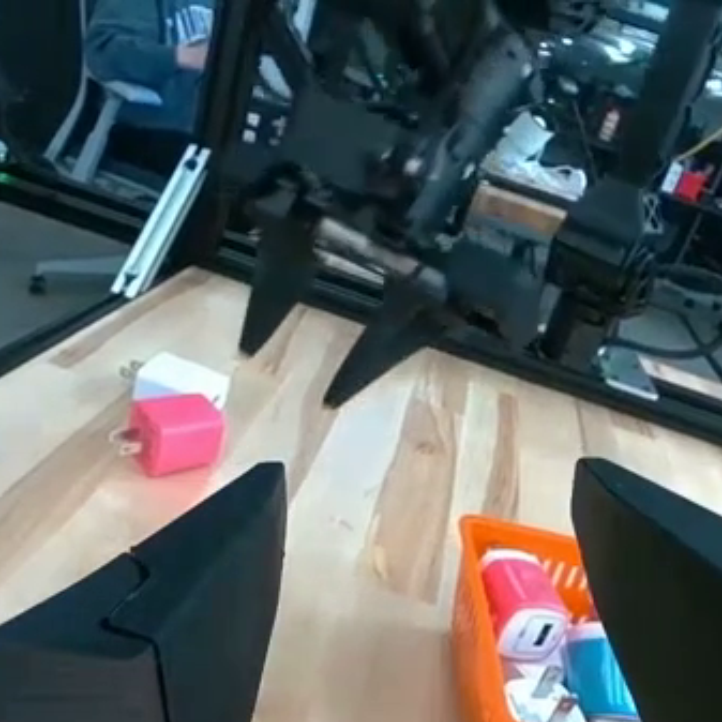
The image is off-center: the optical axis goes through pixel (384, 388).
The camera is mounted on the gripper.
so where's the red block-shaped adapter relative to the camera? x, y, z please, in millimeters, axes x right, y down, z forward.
(-106, 22, 364)

